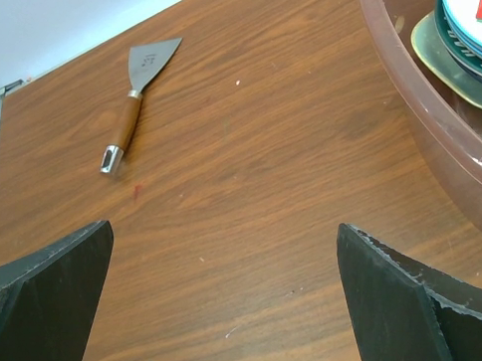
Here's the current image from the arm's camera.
### In a selfie-style mirrored version of this photo, is the wooden handle on the right side?
yes

### If this photo were flipped horizontally, would the wooden handle appear on the left or right side of the gripper?
right

